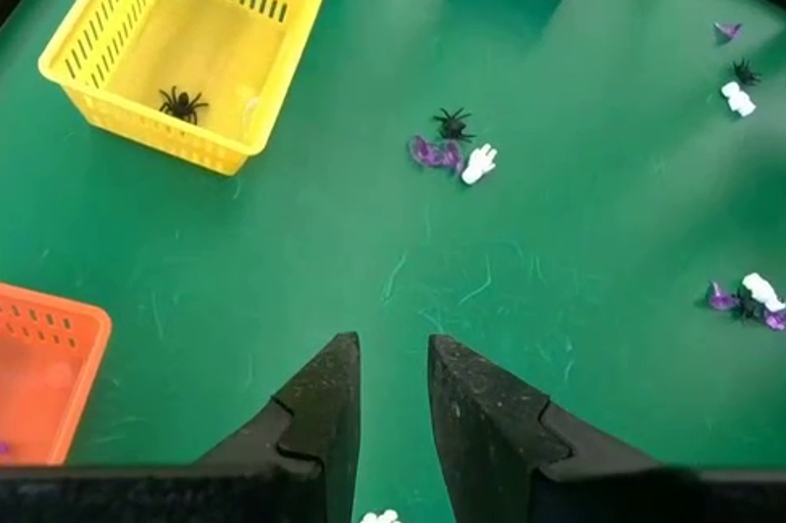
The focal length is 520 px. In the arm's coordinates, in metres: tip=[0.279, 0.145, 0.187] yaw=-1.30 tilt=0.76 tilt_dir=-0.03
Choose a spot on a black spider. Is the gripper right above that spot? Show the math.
Black spider: pixel (452, 128)
Spot straight below the gripper: (270, 425)
Error right in the image ≈ 0.122 m
Error up in the image ≈ 0.213 m
Image right, in the arm's axes = (cos(yaw), sin(yaw)) = (cos(-1.30), sin(-1.30)) = (0.267, -0.964)
Image up, in the arm's axes = (-sin(yaw), cos(yaw)) = (0.964, 0.267)
Move = error right · image right + error up · image up = 0.122 · (0.267, -0.964) + 0.213 · (0.964, 0.267) = (0.238, -0.061) m
Goal = tip + move = (0.279, 0.145) + (0.238, -0.061) = (0.517, 0.084) m
Length of the move = √(0.238² + (-0.061)²) = 0.246 m
Lined up (within 0.02 m)? 0.246 ≥ 0.02, so no
